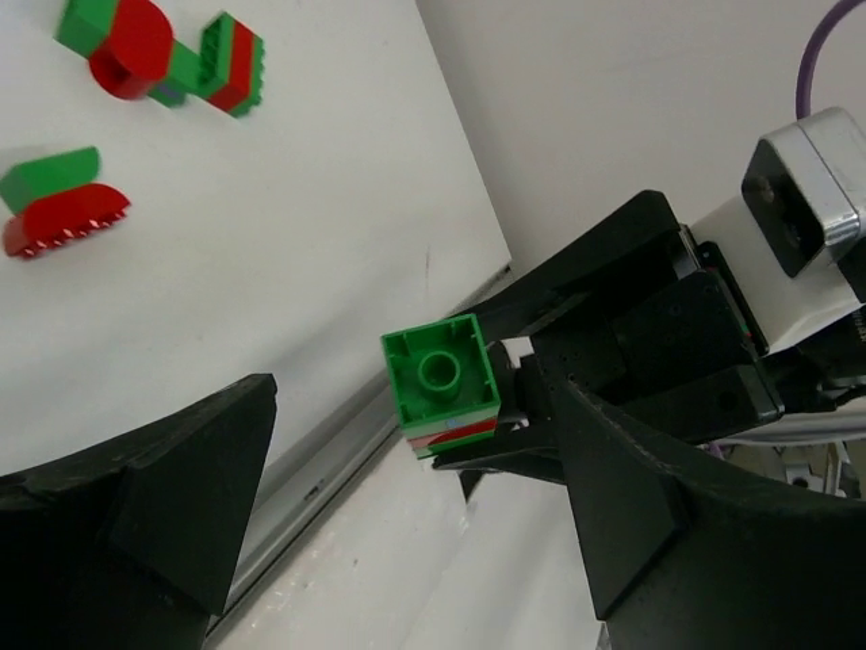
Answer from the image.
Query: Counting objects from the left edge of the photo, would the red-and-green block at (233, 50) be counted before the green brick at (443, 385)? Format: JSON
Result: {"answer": "yes"}
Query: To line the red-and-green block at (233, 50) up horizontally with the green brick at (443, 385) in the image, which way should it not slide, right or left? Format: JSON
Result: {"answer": "left"}
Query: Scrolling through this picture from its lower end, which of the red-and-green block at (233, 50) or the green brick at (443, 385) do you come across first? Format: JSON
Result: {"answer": "the green brick"}
